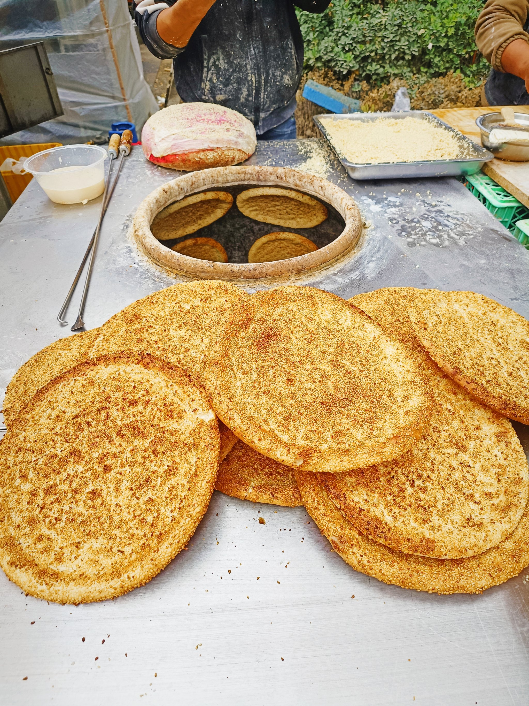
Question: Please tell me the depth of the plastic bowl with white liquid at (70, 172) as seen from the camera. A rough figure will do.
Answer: 111 centimeters

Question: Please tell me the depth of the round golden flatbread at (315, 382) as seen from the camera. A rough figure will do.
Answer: 67 centimeters

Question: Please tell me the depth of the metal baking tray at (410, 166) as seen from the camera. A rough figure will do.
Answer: 117 centimeters

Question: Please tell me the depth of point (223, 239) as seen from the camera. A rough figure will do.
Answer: 116 centimeters

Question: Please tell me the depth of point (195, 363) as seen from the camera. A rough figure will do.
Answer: 71 centimeters

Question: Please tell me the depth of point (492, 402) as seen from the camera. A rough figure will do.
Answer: 67 centimeters

